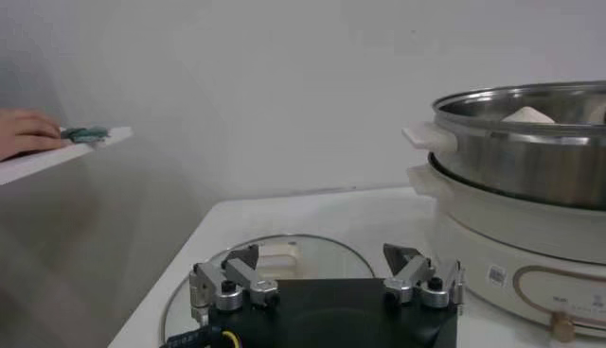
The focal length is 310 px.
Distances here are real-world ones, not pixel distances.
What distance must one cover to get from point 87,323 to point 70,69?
733 millimetres

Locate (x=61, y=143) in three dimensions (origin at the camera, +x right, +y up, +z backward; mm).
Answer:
(-376, 52, -472)

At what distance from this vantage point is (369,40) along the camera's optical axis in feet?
1.991

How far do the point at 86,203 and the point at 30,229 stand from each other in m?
0.189

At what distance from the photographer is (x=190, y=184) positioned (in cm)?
73.9

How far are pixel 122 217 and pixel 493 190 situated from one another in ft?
2.651

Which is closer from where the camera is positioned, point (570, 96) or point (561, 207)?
point (561, 207)

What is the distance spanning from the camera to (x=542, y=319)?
30.7cm

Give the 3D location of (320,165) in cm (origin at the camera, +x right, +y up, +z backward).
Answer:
(3.3, 2.5, -70.5)

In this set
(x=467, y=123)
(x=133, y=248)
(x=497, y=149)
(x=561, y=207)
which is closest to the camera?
(x=561, y=207)

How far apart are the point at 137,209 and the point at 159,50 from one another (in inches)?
15.15

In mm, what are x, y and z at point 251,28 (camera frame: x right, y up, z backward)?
(-108, 291, -610)

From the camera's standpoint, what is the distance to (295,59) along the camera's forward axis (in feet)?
2.054

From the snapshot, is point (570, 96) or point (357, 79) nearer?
point (570, 96)

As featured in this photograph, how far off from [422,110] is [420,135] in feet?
1.071

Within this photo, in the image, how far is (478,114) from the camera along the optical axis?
1.476 feet

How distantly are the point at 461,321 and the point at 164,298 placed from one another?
380 millimetres

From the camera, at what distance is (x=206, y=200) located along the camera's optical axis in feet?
2.464

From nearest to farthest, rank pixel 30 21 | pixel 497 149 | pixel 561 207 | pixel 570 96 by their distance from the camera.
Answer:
pixel 561 207
pixel 497 149
pixel 570 96
pixel 30 21

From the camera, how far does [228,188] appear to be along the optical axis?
73.7cm

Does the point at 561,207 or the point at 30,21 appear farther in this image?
the point at 30,21

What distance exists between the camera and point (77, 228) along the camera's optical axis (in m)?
0.799

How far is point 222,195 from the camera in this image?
74.3cm
